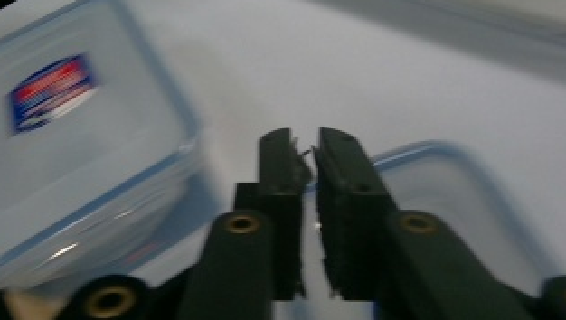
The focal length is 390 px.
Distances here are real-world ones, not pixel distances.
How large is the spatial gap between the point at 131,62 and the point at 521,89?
236 mm

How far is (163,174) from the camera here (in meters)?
0.18

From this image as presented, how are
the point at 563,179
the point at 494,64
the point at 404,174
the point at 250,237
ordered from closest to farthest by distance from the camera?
the point at 250,237
the point at 404,174
the point at 563,179
the point at 494,64

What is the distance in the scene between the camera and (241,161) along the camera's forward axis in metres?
0.25

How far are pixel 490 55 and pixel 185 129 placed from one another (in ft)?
0.69

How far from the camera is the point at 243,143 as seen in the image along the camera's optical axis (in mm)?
262

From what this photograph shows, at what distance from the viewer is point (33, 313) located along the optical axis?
0.22 meters

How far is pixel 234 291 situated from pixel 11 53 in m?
0.28

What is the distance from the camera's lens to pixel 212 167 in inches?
10.07

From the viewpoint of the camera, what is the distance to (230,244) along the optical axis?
0.07 m

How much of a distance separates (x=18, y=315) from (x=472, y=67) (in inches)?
12.51

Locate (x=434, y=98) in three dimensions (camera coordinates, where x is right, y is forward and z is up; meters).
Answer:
(0.097, 0.252, 0.040)

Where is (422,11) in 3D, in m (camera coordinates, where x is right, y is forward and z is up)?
(0.108, 0.301, 0.115)

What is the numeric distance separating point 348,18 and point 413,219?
272mm

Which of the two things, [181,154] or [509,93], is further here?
[509,93]

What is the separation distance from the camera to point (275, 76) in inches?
11.49

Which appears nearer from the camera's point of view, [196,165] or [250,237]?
[250,237]

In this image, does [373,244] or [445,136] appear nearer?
[373,244]

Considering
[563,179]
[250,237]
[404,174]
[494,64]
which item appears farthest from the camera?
[494,64]

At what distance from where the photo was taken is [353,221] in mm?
77

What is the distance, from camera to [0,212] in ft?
0.58

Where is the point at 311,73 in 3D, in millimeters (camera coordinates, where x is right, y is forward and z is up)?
(21, 287, 64)

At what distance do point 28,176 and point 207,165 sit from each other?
102 millimetres
